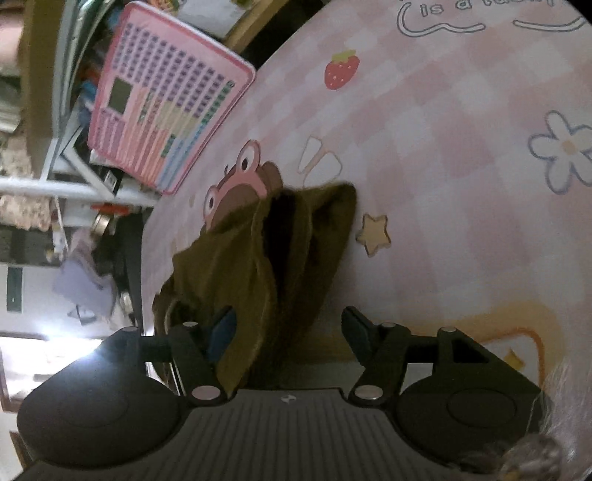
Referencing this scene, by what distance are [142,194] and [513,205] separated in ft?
2.208

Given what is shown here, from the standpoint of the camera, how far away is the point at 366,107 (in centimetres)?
16.7

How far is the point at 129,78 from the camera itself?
0.293 m

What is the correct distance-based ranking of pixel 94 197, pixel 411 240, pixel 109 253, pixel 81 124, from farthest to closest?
pixel 109 253
pixel 94 197
pixel 81 124
pixel 411 240

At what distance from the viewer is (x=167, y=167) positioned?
1.409ft

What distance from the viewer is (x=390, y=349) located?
76 millimetres

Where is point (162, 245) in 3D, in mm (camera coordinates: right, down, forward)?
(-258, 0, 533)

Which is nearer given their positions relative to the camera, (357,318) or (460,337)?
(460,337)

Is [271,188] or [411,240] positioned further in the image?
[271,188]

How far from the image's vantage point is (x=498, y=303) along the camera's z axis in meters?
0.098

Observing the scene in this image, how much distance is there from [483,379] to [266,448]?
5.5 cm

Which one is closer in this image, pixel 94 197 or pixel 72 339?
pixel 94 197

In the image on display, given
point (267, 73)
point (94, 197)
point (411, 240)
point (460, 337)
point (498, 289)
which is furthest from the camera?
point (94, 197)

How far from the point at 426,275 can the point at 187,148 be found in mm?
385

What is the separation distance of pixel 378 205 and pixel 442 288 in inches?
2.47

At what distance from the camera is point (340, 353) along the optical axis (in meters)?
0.171

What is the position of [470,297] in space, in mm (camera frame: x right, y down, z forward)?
(90, 25, 111)

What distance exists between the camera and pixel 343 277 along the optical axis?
175mm

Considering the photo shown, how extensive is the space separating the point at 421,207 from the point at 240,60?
10.67 inches

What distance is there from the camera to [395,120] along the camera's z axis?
149mm

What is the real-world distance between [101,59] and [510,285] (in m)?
0.529

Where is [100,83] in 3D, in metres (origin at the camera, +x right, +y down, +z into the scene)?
(-0.287, -0.250, 0.297)

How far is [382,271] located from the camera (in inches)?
6.04
